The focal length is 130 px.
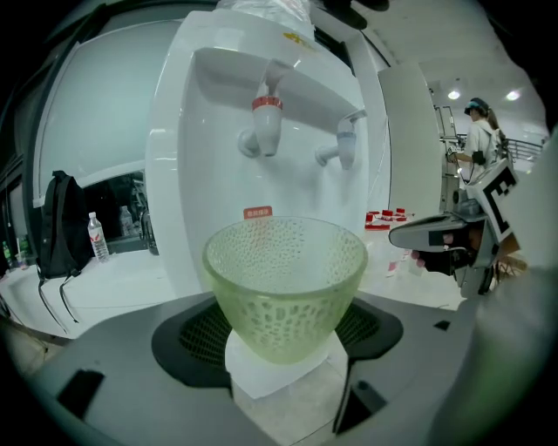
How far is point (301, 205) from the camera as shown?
0.173m

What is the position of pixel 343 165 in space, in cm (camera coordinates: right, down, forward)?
(7.8, -7.4, 14.9)

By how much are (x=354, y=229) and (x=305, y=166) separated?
5.97 inches

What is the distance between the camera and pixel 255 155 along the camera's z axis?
128 mm

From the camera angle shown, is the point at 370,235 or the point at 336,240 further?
the point at 370,235

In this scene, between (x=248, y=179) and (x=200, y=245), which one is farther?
(x=248, y=179)

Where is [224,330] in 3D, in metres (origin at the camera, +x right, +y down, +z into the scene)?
(-0.043, 0.082, 0.080)

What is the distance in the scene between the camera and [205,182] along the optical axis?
105mm

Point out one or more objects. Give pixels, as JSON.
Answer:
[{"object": "black backpack", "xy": [62, 221]}, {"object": "distant person", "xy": [480, 140]}, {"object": "cup", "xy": [285, 283]}, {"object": "white water dispenser", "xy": [218, 131]}]

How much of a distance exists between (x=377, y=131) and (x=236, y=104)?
4.503 ft

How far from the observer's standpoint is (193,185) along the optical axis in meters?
0.097

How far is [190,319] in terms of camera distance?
55mm

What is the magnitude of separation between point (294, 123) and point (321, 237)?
0.474 ft

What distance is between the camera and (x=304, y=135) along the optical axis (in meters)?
0.155

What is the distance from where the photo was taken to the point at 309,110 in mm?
147

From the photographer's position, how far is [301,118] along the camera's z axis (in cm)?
14.6

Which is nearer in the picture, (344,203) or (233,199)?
(233,199)

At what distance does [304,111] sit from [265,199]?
0.133 metres
